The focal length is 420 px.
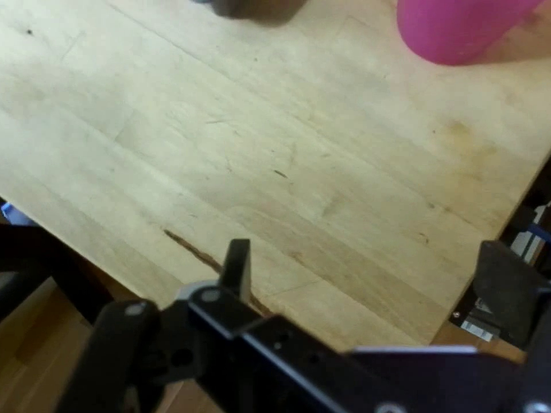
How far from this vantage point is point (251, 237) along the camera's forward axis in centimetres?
24.8

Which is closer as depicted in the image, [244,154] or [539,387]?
[539,387]

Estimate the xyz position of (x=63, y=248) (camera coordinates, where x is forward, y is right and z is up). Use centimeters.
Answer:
(112.7, -56.0, -11.2)

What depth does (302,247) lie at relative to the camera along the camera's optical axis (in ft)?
0.799

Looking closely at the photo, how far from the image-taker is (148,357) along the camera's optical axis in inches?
4.04

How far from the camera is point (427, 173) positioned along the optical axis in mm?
240

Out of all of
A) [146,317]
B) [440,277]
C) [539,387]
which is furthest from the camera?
[440,277]

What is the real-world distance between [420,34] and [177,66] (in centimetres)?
14.4

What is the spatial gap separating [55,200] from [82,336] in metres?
1.112

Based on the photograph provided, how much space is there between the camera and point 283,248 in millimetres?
245

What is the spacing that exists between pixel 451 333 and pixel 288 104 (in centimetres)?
99.2

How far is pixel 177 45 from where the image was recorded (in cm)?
26.6

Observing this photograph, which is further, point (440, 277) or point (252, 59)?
point (252, 59)

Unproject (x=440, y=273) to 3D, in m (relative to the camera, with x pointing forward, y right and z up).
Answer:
(0.234, 0.092, -0.037)

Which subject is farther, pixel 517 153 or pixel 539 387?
pixel 517 153

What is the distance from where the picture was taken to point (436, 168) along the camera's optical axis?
24.0 centimetres

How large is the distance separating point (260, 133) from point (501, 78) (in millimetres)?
143

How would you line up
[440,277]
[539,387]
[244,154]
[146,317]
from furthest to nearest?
[244,154] > [440,277] > [146,317] > [539,387]

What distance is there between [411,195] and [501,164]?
0.174 feet

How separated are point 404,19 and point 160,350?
0.208 metres

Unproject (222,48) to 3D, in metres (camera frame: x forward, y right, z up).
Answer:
(0.262, -0.033, 0.098)

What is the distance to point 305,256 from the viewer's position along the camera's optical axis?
24.3 cm

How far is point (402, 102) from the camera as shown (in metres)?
0.246
